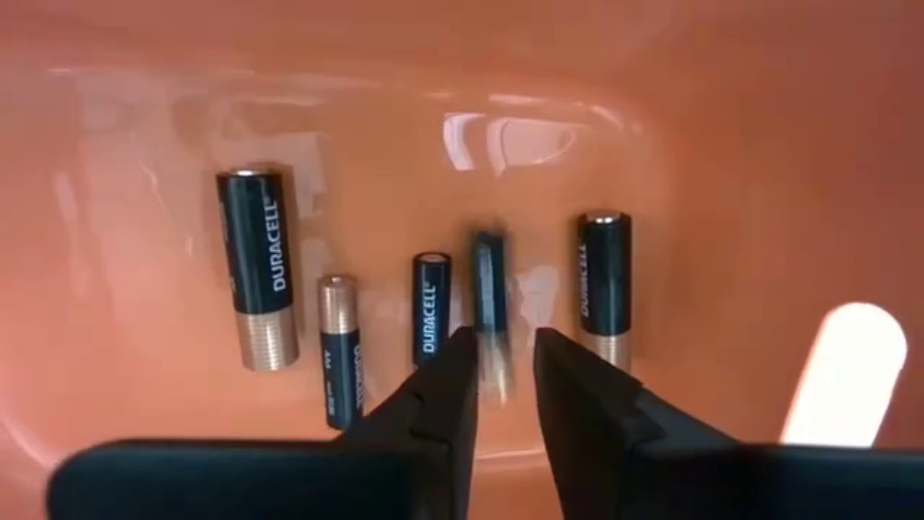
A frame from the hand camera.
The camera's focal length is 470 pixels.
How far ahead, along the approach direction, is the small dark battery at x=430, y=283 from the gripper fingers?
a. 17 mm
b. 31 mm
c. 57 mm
a

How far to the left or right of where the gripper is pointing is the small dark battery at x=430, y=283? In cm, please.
1.9 cm to the left

